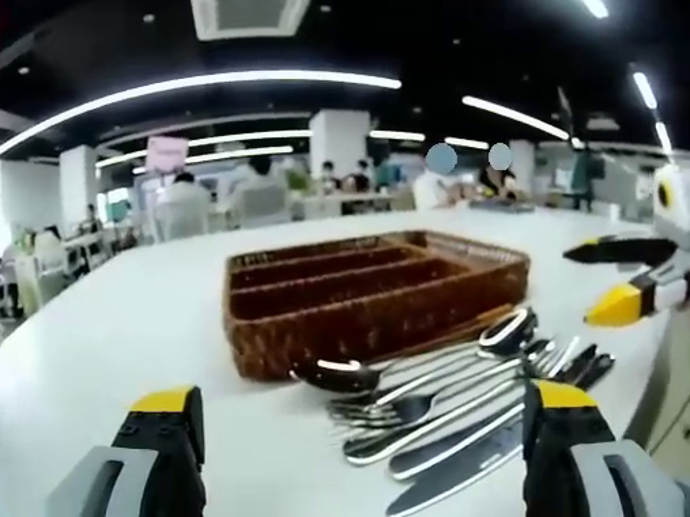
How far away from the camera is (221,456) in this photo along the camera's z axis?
0.128 meters

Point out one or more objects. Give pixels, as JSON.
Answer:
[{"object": "brown wicker organiser", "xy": [370, 289]}, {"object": "white table", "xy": [78, 354]}]

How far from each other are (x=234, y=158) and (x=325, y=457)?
5057mm

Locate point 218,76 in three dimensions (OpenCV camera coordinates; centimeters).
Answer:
(-158.2, -227.9, 283.4)

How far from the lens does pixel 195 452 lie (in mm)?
73

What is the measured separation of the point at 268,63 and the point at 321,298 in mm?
3667

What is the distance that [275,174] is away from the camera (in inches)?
95.35

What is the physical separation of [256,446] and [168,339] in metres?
0.192

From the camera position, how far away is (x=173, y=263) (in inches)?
24.73

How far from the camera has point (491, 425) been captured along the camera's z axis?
5.41 inches

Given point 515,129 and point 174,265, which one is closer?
point 174,265

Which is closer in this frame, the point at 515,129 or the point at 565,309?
the point at 565,309

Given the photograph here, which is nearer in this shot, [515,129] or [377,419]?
[377,419]

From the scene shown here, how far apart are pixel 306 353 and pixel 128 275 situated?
23.34 inches

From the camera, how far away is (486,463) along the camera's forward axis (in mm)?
111

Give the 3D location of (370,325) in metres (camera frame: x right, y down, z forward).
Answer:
(0.021, 0.055, 0.230)

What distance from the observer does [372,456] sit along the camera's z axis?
13.0cm

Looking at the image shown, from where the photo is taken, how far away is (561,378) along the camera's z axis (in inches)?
6.26
